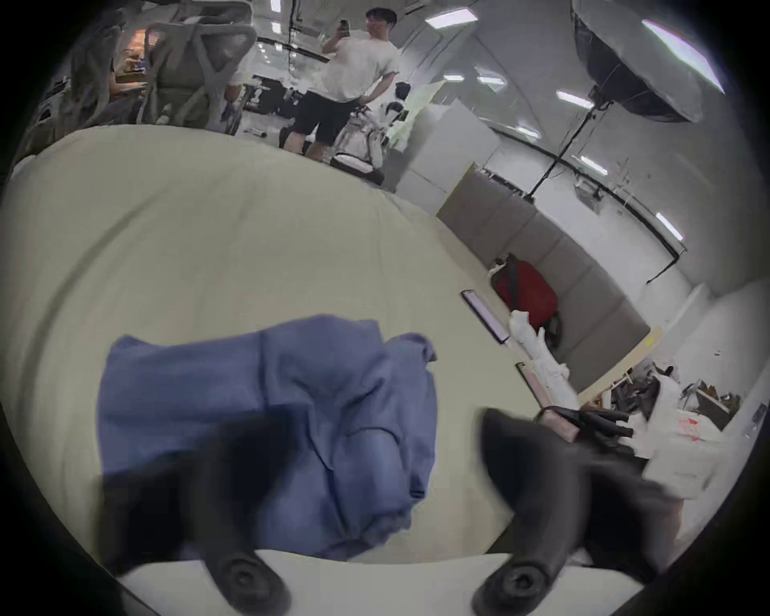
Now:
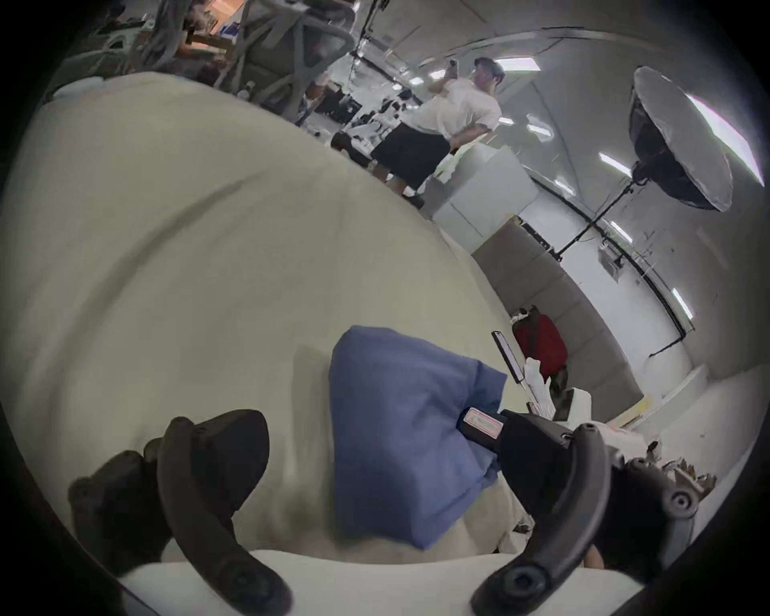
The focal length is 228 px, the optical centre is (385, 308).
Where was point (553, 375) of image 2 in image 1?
[545, 325]
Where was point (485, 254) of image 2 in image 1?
[450, 211]
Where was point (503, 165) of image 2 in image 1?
[457, 120]
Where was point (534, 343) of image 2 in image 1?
[517, 293]
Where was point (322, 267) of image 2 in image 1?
[202, 273]
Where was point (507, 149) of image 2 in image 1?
[458, 104]
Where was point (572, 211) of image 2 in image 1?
[537, 153]
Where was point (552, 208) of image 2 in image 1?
[517, 154]
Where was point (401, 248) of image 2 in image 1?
[327, 223]
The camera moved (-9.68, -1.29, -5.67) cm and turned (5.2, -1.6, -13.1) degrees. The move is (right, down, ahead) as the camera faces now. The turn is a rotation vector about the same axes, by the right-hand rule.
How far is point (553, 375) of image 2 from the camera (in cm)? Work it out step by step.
In image 1: (545, 325)
Lens distortion: too large to triangulate
Depth ≈ 68.2 cm
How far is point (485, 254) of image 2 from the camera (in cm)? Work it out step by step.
In image 1: (450, 211)
Lens distortion: too large to triangulate
Depth ≈ 118.6 cm
